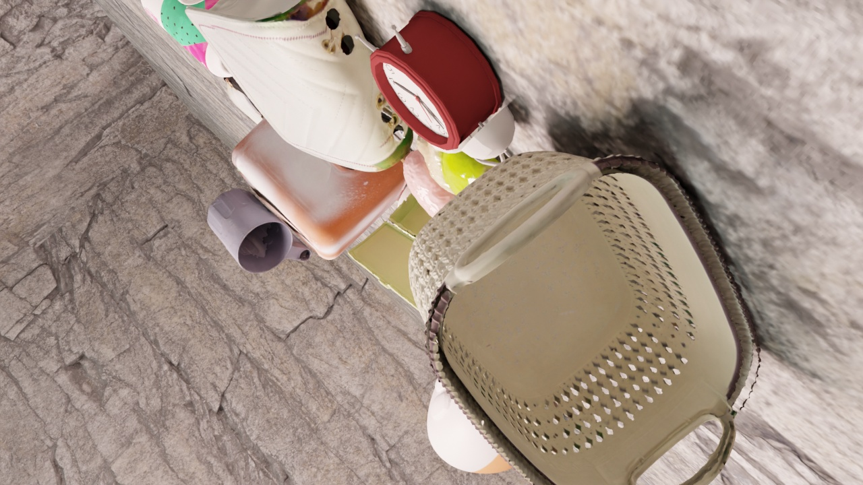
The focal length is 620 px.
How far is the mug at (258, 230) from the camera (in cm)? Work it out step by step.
Edge pixels: (219, 194), (279, 263)
Real span: about 13.2 cm
Span in the image = sqrt((279 - 219)^2 + (263 - 194)^2) = 91 px
Depth = focal length * real span / span in the image = 620 * 13.2 / 91 = 89.9 cm
